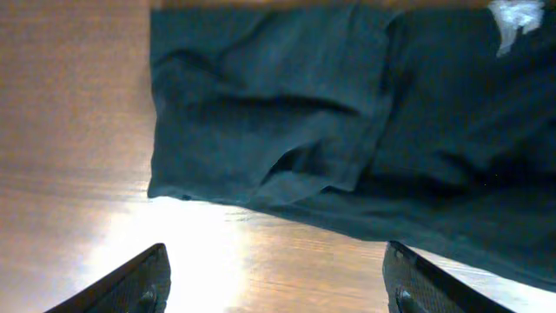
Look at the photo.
Input: how far is the black T-shirt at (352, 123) off the gripper centerline, left or right?
[1] 5 cm to the left
[2] 5 cm to the right
Output: [2]
Input: What forward advance puts the fingertips level with the black T-shirt?
[1] 12 cm
[2] 7 cm
Output: [1]
